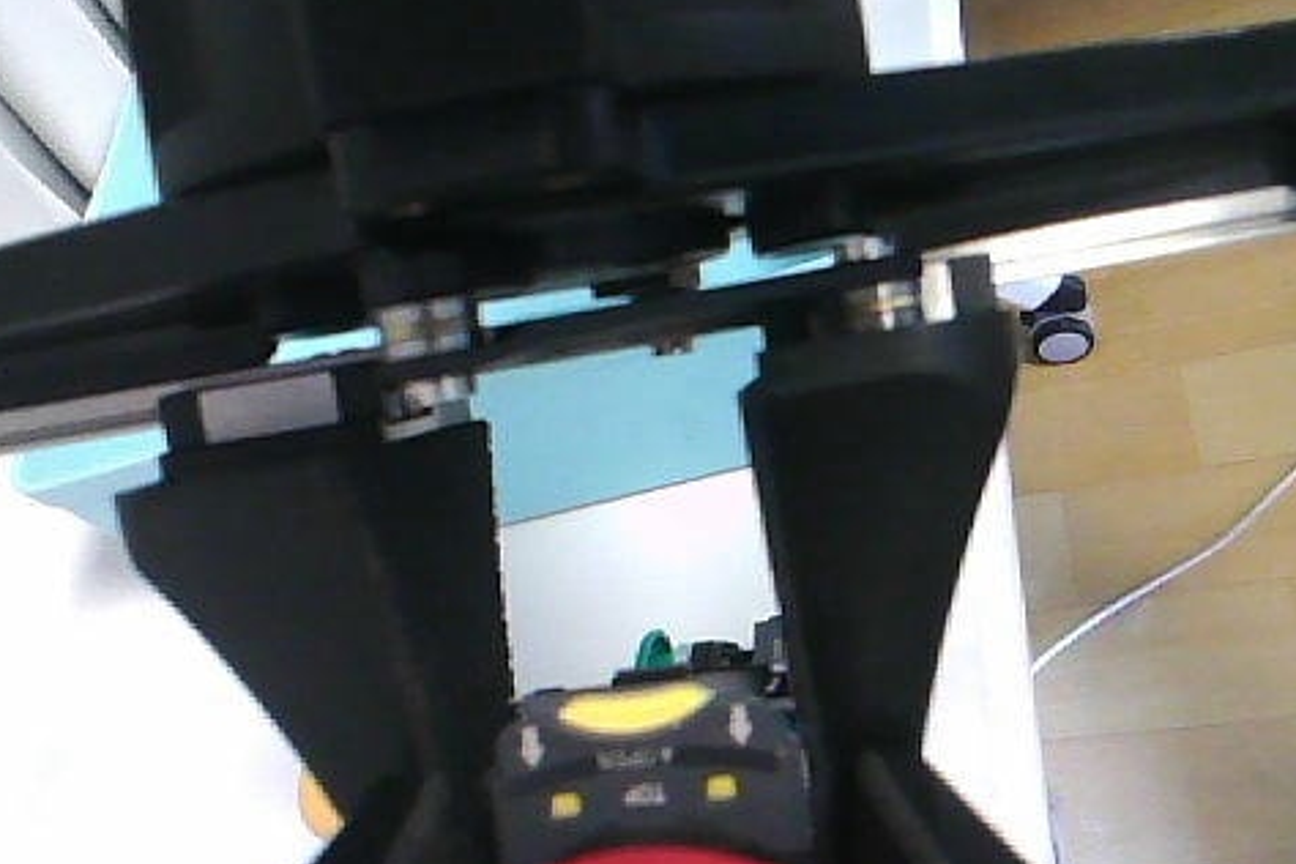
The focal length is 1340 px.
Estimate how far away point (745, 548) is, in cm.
46.3
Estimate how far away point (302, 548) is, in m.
0.120
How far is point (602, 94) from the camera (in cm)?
9.2
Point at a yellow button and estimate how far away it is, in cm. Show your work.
Location: (646, 712)
Edges: (561, 719), (705, 704)
Size in pixels = √((705 - 561)² + (719 - 704)²) = 145 px
Real size ≈ 1.3 cm
Distance from the camera = focal length · real size / size in pixels = 1340 · 1.3 / 145 = 12.0 cm
